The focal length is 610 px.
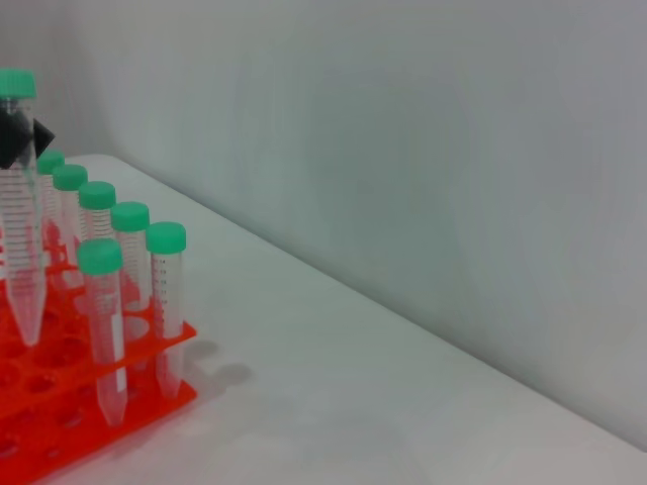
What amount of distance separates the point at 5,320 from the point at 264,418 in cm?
16.2

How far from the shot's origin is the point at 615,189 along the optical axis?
1.153 feet

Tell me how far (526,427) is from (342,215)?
218mm

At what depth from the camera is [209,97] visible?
59.5cm

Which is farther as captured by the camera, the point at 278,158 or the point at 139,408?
the point at 278,158

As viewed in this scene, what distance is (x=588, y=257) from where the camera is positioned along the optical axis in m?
0.37

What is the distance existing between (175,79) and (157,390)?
1.201ft

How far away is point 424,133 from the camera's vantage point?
430mm

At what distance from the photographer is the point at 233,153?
59.4cm

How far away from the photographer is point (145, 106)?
68.1cm

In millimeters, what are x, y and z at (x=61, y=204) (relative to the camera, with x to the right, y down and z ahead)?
(-172, -25, 394)

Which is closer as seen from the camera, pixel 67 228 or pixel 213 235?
pixel 67 228

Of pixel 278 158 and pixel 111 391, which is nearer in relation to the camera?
pixel 111 391

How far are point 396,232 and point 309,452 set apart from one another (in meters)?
0.19

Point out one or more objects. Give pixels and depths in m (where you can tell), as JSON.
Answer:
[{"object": "tube", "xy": [21, 221]}, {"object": "rack", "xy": [61, 423], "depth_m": 0.340}]

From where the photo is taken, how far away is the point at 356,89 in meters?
0.46

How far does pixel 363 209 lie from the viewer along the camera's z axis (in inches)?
19.40

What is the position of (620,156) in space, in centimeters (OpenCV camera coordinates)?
(16.1, -4.9, 34.4)
